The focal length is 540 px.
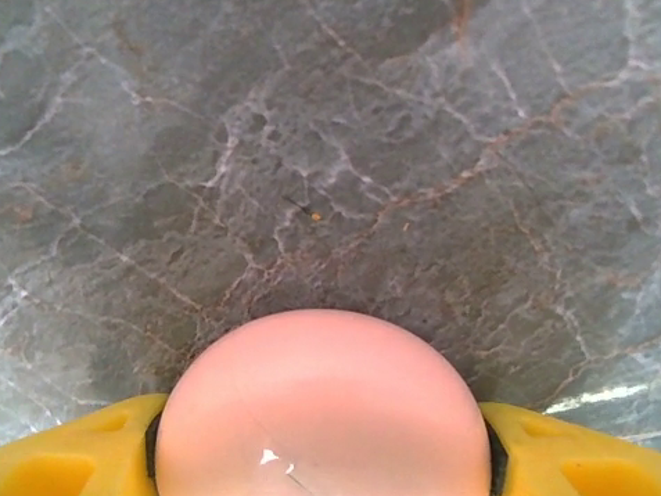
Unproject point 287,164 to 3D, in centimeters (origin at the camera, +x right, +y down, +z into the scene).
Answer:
(-0.6, -1.1, 7.2)

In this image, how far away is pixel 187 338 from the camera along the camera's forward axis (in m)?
0.088

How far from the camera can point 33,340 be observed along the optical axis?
0.090 metres

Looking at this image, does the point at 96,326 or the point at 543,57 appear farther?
the point at 96,326

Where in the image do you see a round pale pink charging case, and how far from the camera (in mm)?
(323, 426), 72 mm

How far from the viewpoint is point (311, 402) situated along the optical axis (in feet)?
0.236

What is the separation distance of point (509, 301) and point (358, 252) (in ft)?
0.078

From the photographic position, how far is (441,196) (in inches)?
2.88

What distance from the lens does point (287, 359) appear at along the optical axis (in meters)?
0.073

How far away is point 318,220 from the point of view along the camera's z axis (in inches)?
2.99

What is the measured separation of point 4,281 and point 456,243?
0.227ft

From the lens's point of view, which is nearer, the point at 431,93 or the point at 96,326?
the point at 431,93

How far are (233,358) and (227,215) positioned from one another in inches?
0.78

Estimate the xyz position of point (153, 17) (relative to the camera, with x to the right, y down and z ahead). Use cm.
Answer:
(-2.1, -2.8, 6.3)

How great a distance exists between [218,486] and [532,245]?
54 millimetres

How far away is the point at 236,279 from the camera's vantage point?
0.081 meters

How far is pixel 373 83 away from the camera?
0.066 meters
